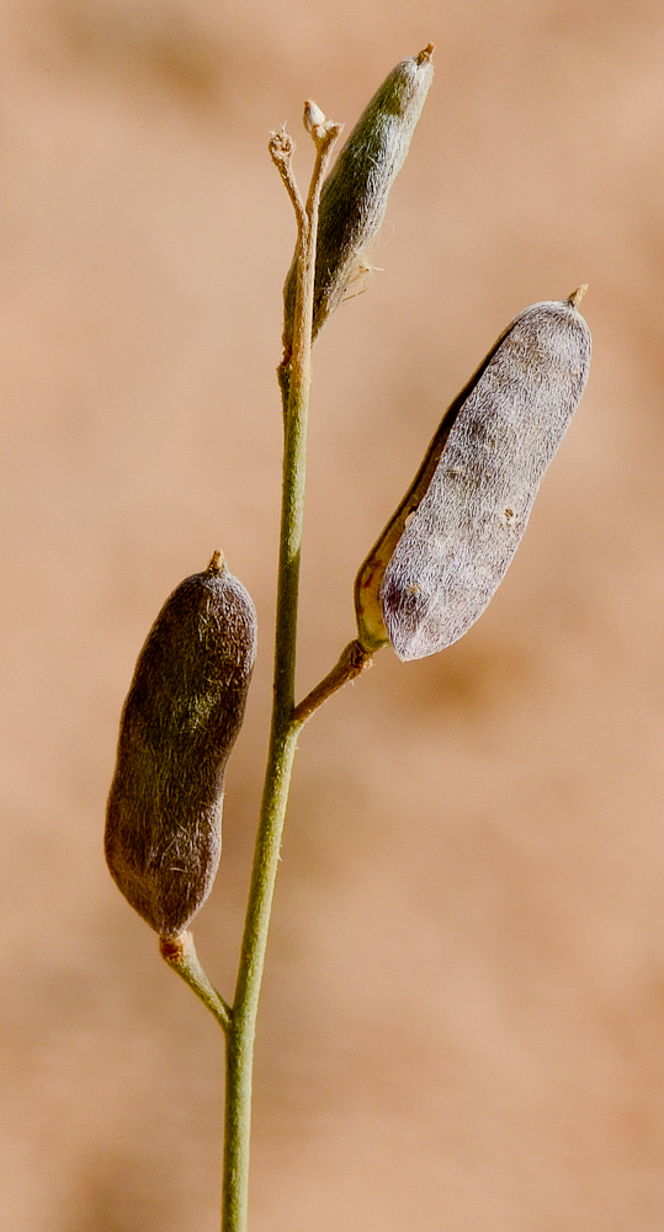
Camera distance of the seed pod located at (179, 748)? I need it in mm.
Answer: Approximately 87 millimeters
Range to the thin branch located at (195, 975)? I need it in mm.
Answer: Approximately 90 millimeters
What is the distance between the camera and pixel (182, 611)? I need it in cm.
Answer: Approximately 8.6 centimeters
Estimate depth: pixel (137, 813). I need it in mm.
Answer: Approximately 88 millimeters
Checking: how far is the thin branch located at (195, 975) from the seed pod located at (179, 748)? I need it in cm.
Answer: Approximately 1.3 centimeters
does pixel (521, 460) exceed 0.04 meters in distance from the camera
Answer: Yes
